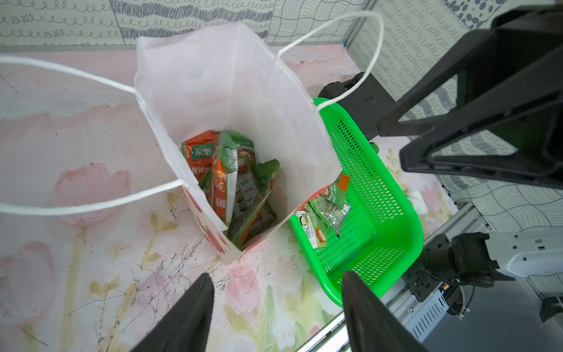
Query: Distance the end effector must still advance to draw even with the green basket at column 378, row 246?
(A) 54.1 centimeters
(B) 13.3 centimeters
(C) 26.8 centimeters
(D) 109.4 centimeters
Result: (C) 26.8 centimeters
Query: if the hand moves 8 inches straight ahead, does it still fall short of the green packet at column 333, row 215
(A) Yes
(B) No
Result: (A) Yes
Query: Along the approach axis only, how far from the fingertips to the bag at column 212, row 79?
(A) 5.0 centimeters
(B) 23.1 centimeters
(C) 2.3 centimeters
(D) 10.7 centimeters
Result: (B) 23.1 centimeters
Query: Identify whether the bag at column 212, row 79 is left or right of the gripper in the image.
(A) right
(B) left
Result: (B) left
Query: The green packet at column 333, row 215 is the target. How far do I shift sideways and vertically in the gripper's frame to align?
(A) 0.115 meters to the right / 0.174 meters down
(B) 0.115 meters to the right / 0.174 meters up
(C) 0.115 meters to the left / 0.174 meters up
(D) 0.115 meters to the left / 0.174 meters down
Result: (A) 0.115 meters to the right / 0.174 meters down
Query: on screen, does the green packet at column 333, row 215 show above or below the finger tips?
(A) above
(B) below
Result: (A) above
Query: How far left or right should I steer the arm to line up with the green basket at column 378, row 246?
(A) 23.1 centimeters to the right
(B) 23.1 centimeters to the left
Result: (A) 23.1 centimeters to the right
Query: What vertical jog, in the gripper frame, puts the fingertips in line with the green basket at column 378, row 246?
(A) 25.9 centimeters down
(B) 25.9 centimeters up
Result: (A) 25.9 centimeters down
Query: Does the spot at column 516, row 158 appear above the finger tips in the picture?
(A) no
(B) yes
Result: (B) yes
